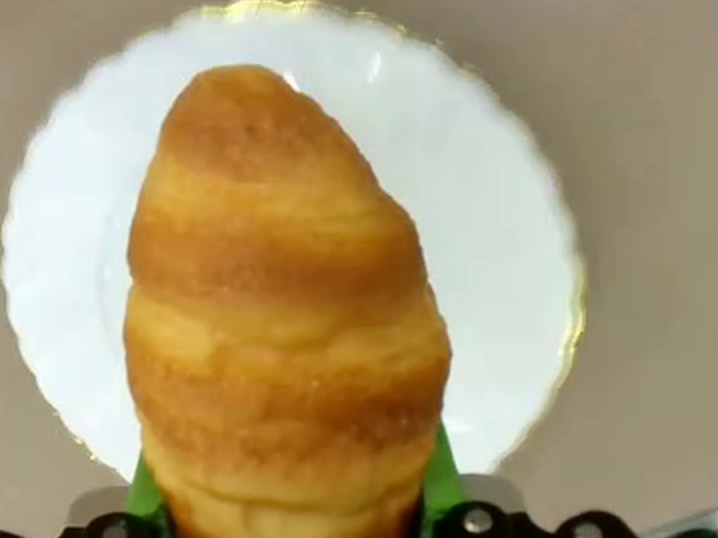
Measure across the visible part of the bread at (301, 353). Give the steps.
Actual span ≈ 5.0 cm
Edge pixels: (131, 389), (442, 324)
Span in the image = √((442 - 131)² + (389 - 324)²) = 318 px
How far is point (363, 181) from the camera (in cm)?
10.8
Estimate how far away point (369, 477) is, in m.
0.10
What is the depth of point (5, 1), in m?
0.25
